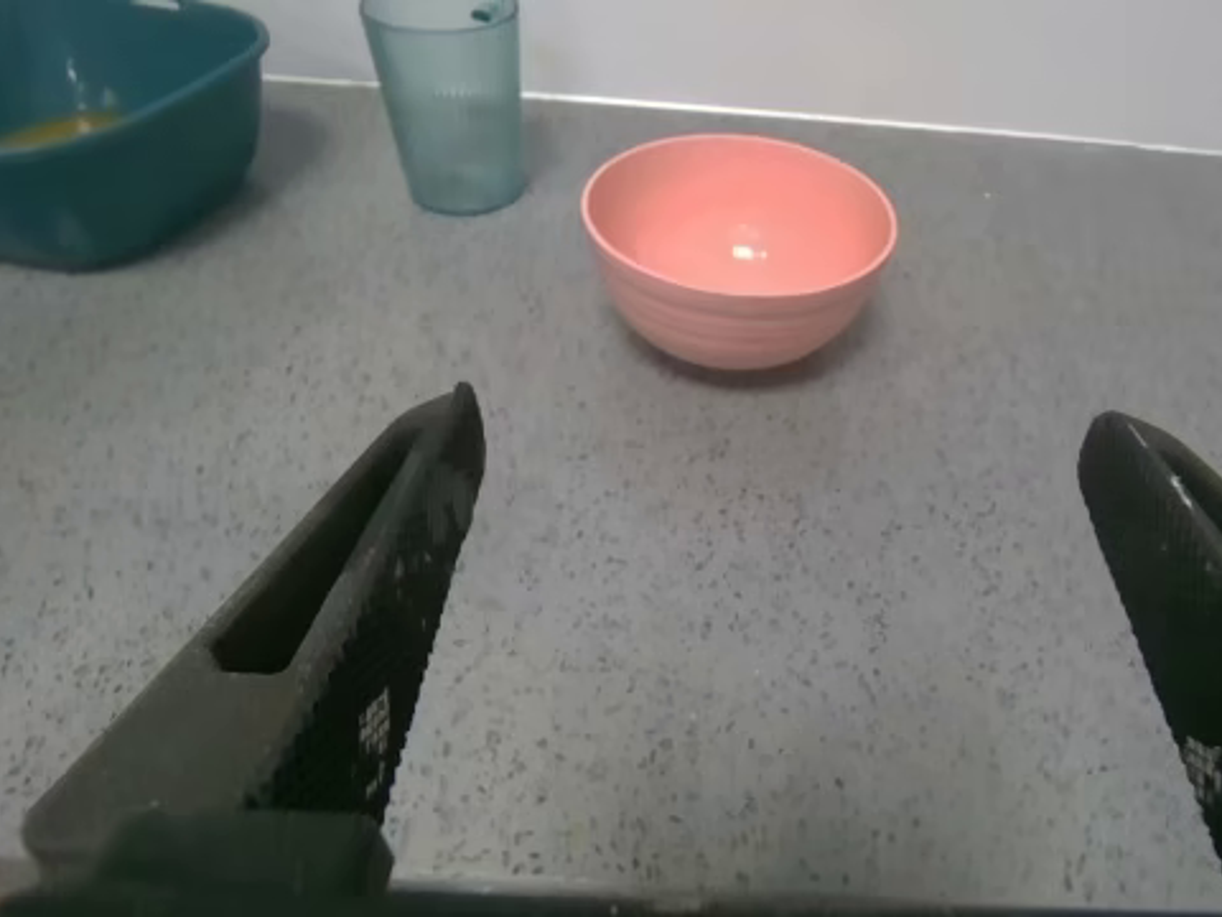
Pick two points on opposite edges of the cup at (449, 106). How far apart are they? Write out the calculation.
True span ≈ 7.3 cm
Edges: (387, 109), (519, 103)
Span in pixels = sqrt((519 - 387)^2 + (109 - 103)^2) = 132 px
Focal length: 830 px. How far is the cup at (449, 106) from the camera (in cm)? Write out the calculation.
Depth = focal length * true span / span in pixels = 830 * 7.3 / 132 = 45.9 cm
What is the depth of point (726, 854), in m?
0.251
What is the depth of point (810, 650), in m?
0.304
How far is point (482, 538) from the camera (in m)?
0.332
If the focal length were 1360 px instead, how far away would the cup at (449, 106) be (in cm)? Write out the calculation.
Depth = focal length * true span / span in pixels = 1360 * 7.3 / 132 = 75.2 cm
